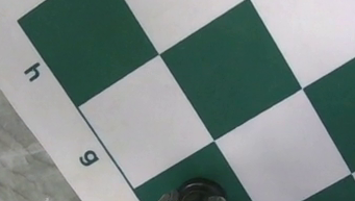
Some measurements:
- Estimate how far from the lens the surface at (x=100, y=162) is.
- About 17.4 centimeters from the camera.
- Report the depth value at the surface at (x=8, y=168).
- The camera is 18.0 centimeters from the surface at (x=8, y=168).
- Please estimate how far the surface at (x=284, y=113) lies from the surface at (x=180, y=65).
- It's about 4.2 centimeters.
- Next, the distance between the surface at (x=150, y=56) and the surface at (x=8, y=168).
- approx 7.2 centimeters
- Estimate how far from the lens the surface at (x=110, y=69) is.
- I'd estimate 16.9 centimeters.
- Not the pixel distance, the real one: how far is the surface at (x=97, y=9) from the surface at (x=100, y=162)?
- They're about 5.6 centimeters apart.
